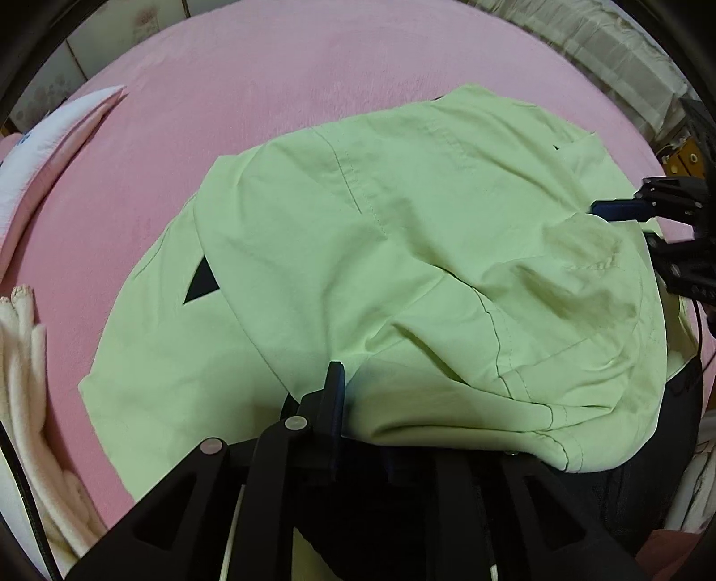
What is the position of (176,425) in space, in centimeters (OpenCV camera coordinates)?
(-10.1, 6.7, 12.1)

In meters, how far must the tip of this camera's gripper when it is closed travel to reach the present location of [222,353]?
0.071

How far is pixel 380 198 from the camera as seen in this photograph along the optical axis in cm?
14.3

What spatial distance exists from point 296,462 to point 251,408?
2.86 inches

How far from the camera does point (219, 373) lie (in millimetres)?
130

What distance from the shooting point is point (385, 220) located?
0.143 metres

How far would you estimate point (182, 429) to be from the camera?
120 mm

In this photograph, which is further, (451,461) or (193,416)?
(193,416)

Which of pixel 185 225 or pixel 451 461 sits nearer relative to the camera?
pixel 451 461

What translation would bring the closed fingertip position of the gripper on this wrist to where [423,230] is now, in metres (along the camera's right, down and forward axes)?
(0.036, -0.075, 0.012)

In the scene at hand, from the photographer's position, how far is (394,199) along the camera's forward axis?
5.65 inches

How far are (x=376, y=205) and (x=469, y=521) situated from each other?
142mm

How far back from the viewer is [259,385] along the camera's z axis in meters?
0.130

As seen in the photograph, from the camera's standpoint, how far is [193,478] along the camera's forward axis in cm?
5.5

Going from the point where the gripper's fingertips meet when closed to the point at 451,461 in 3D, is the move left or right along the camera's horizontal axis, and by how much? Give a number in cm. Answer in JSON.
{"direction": "right", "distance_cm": 2.6}

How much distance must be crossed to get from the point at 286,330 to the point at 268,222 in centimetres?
5.6

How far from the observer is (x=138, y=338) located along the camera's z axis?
137mm

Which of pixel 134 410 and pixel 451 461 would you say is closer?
pixel 451 461

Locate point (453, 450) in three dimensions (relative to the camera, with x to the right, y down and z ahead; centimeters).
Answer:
(2.8, 4.1, 6.8)

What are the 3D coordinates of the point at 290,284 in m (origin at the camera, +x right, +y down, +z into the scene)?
(-0.031, -0.010, 0.127)

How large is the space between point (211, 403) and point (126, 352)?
77 millimetres

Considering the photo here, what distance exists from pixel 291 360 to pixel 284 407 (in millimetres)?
26

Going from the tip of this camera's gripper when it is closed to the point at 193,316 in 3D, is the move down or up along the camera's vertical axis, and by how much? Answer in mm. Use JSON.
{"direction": "up", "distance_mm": 29}

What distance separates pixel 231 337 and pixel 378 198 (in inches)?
4.28

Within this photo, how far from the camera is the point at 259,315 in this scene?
12.5 cm
